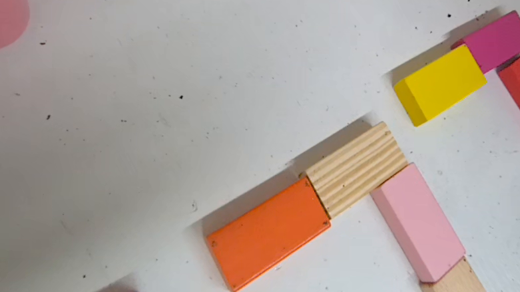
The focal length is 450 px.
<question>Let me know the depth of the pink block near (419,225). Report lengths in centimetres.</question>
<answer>26</answer>
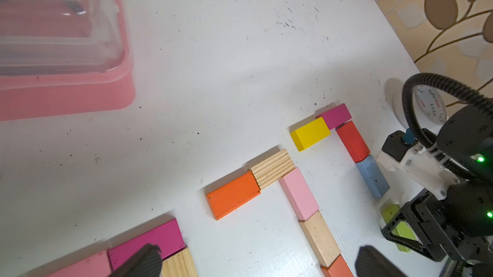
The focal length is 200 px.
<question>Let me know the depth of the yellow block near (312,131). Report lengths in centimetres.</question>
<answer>31</answer>
